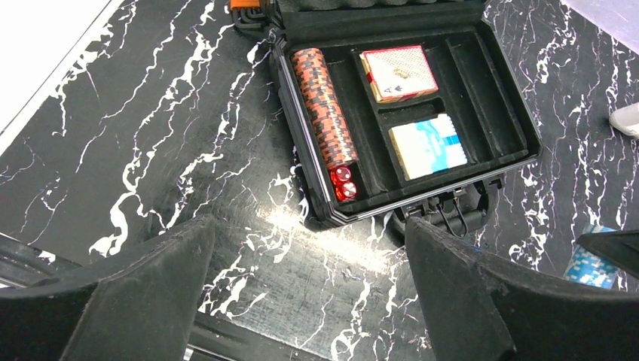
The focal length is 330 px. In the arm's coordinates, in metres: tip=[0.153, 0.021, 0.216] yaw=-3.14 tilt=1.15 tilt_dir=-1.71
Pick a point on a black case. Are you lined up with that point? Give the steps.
Black case: pixel (449, 195)
Spot straight below the gripper: (252, 246)
Offset right in the picture ≈ 0.218 m
Offset up in the picture ≈ 0.060 m
Picture right, in the arm's axes = (cos(yaw), sin(yaw)) = (cos(-3.14), sin(-3.14)) = (-1.000, -0.002)
Picture up, in the arm's axes = (-sin(yaw), cos(yaw)) = (0.002, -1.000)
Move = offset right * picture right + offset up * picture up = 0.218 * (-1.000, -0.002) + 0.060 * (0.002, -1.000) = (-0.218, -0.060) m
New position = tip + move = (0.153, 0.021) + (-0.218, -0.060) = (-0.065, -0.039) m
Distance to move = sqrt((-0.218)^2 + (-0.060)^2) = 0.226 m
Lined up (within 0.02 m)? 0.226 >= 0.02, so no
